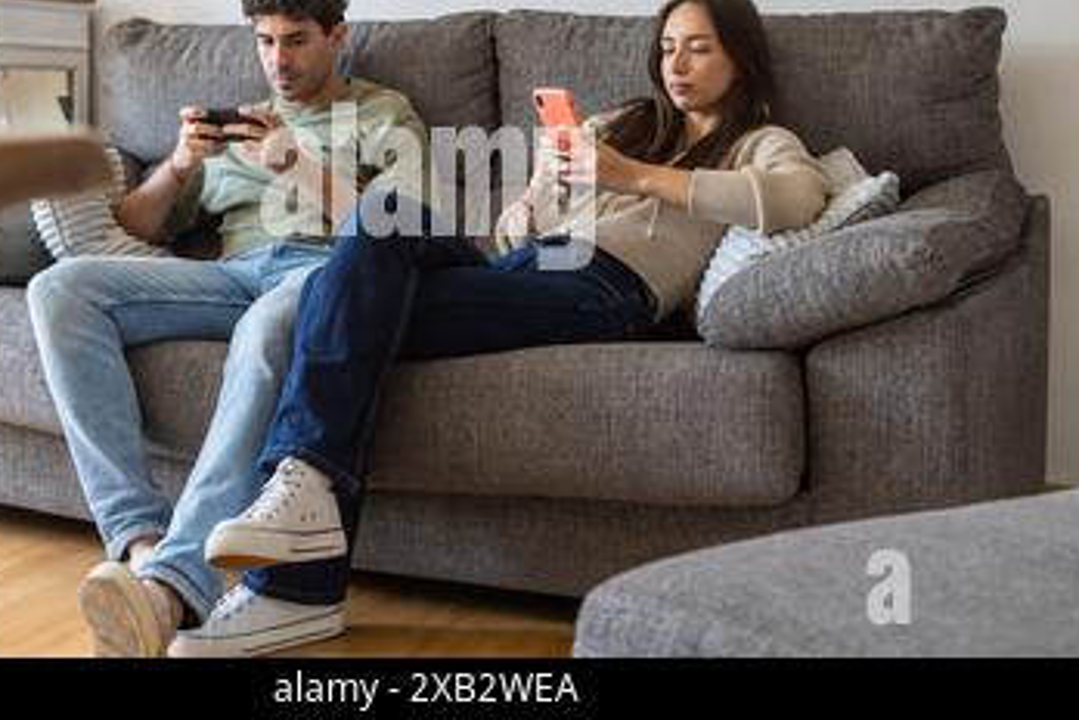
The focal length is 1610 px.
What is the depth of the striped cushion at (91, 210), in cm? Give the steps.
Edge pixels: (107, 146), (161, 256)
Actual size ≈ 19.5 cm
Size in the image = √((161 − 107)² + (256 − 146)²) = 123 px
Distance from the camera = focal length × actual size / size in the image = 1610 × 19.5 / 123 = 255.2 cm
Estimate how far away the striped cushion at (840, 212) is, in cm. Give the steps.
Edge pixels: (698, 288), (900, 178)
Actual size ≈ 31.6 cm
Size in the image = √((900 − 698)² + (288 − 178)²) = 230 px
Distance from the camera = focal length × actual size / size in the image = 1610 × 31.6 / 230 = 221.2 cm
